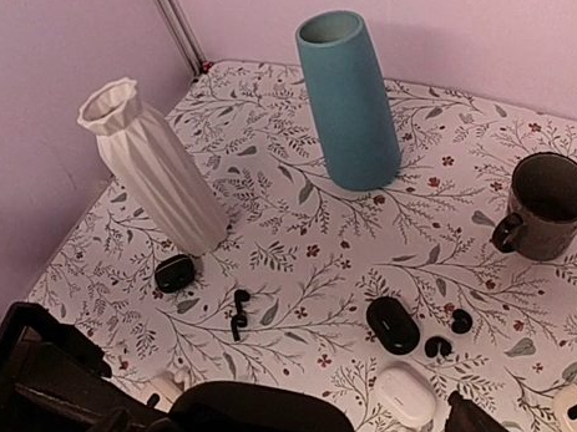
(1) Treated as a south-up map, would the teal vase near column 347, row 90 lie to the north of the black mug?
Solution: no
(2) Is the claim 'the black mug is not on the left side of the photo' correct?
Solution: yes
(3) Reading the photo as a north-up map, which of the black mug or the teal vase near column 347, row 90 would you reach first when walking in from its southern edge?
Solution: the black mug
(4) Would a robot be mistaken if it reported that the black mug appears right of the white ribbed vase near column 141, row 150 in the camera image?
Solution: no
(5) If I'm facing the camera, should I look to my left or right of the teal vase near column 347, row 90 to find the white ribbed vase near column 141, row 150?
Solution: right
